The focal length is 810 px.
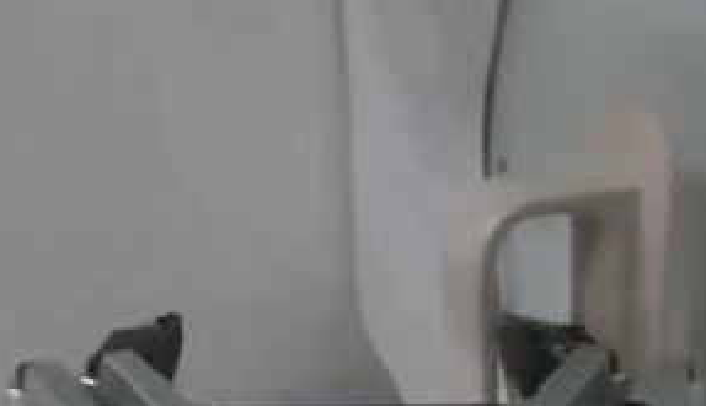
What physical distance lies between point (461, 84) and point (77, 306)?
39.0cm

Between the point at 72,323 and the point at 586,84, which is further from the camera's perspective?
the point at 72,323

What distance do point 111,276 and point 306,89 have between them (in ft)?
0.686

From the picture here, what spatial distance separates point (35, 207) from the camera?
0.593 m

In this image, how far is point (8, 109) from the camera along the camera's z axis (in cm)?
56.6

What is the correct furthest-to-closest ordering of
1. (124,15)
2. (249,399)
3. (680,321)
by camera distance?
(249,399) → (124,15) → (680,321)

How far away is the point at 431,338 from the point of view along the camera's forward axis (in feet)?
1.554

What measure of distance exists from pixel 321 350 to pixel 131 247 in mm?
181

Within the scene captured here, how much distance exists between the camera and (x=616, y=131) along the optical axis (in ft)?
0.812

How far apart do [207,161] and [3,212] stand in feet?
0.514

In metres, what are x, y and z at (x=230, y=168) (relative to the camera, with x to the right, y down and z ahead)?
(-0.096, -0.027, 0.619)

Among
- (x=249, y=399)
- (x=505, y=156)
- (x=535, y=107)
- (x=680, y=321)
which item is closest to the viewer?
(x=680, y=321)

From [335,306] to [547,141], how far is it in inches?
15.91

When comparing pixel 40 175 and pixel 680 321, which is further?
pixel 40 175

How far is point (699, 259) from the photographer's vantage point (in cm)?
24.5

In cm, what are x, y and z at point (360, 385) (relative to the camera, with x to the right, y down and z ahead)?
(0.4, 15.3, 70.4)

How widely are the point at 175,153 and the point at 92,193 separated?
70mm

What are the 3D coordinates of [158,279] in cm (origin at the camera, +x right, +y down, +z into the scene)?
(-15.4, 5.9, 63.3)

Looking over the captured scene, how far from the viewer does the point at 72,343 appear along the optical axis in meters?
0.633

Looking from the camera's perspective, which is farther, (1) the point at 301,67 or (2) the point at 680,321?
(1) the point at 301,67

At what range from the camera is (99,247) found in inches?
24.17

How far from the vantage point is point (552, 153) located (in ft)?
0.971

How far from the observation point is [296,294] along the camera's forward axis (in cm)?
66.4
